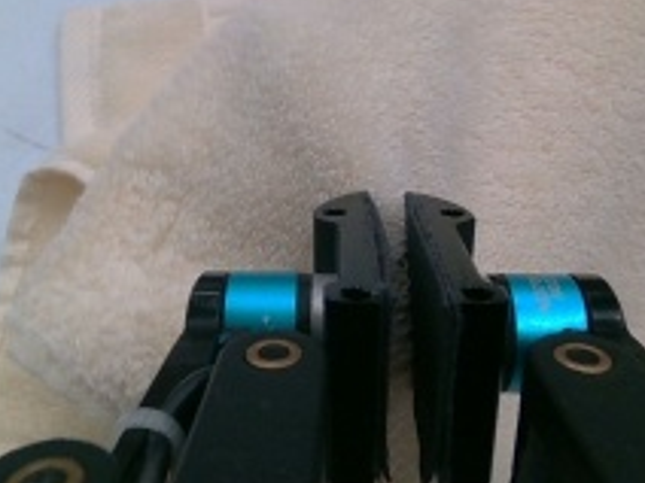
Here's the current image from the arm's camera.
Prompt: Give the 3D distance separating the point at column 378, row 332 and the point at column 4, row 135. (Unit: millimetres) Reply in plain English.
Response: The point at column 378, row 332 and the point at column 4, row 135 are 187 millimeters apart.

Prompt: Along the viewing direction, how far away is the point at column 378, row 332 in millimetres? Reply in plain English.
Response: The scene depth at the point at column 378, row 332 is 81 millimeters.

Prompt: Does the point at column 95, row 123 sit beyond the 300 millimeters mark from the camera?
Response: no

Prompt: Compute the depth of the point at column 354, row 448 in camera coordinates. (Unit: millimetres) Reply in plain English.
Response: The point at column 354, row 448 appears at a camera distance of 84 millimeters.

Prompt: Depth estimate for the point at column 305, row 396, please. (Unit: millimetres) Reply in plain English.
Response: Seen from the camera, the point at column 305, row 396 lies at a depth of 66 millimeters.

